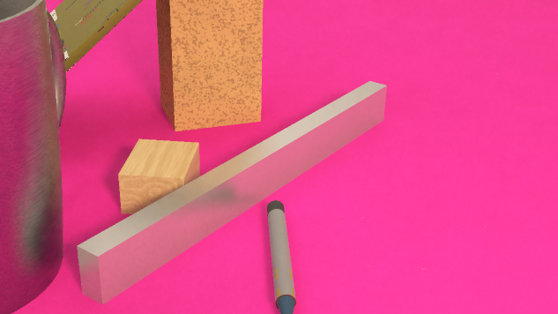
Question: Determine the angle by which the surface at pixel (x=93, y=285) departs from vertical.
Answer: 0 degrees.

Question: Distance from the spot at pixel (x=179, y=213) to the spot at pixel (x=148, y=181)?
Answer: 3.5cm.

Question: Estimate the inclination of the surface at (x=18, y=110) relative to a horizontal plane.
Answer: 89 degrees.

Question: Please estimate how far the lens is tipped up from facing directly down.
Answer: 63 degrees.

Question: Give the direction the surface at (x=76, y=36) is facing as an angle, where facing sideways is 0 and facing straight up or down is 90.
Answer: 50 degrees.

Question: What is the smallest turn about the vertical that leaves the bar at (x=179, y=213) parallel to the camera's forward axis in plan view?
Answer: 35 degrees.

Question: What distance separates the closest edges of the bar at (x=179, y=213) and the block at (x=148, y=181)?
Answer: 0.6cm.

